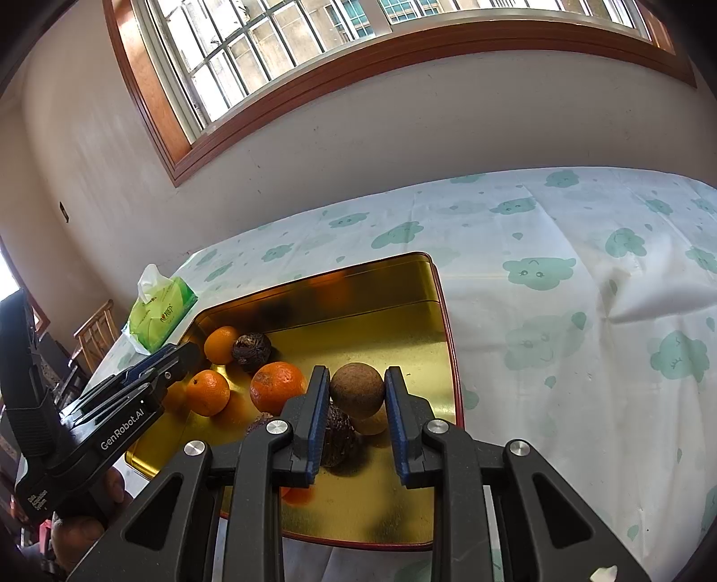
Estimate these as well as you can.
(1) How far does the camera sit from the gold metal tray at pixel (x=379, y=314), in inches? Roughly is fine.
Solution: 9 in.
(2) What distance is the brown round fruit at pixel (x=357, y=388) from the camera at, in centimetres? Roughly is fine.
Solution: Somewhere near 11 cm.
